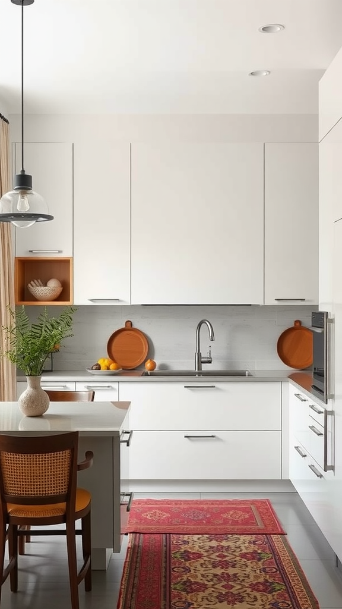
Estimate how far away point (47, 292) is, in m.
5.00
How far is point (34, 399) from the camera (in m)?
3.26
